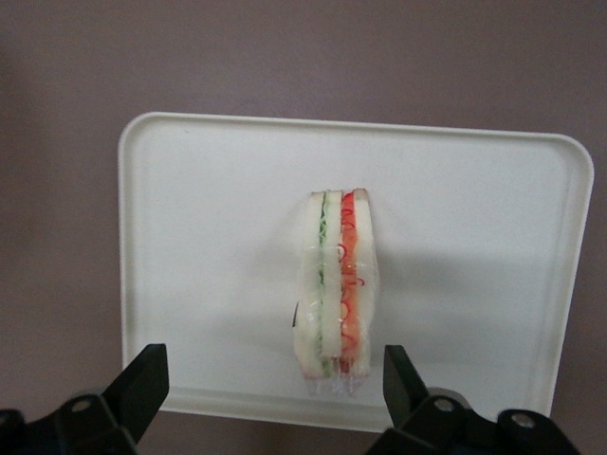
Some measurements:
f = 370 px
1. Across, is the sandwich bigger than 25 mm?
yes
2. Does the tray have a width larger than 600 mm?
no
3. Estimate the physical length of the sandwich from the picture.
Based on the photo, the length of the sandwich is estimated at 131 mm.
4. Check the length of the tray.
Lengthwise, the tray comes in at around 380 mm.
